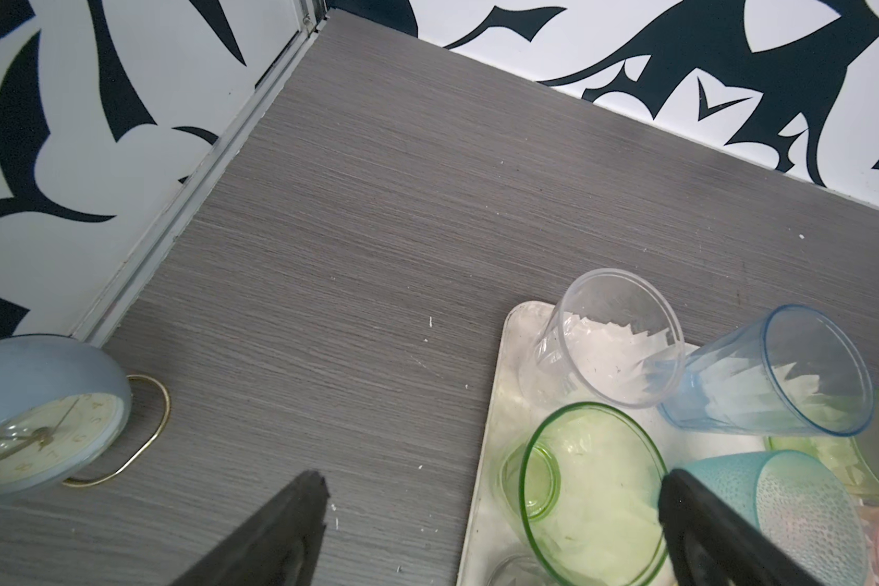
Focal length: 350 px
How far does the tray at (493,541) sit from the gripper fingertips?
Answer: Around 222 mm.
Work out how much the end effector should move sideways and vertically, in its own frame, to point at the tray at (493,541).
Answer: 5 mm right, then 198 mm down.
